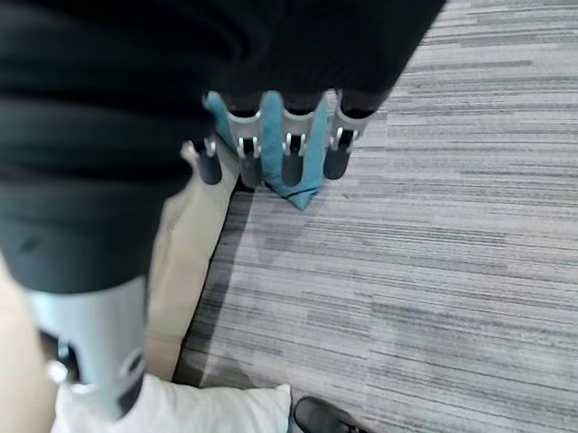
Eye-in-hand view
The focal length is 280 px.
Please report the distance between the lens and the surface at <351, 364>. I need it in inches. 23 in from the camera.
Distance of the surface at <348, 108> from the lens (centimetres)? 11 cm from the camera.
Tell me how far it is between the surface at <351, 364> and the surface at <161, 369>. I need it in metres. About 0.39 m, straight-line.
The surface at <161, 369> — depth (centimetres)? I'd say 59 cm.
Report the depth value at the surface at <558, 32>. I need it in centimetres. It's 75 cm away.
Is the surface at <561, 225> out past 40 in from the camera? No
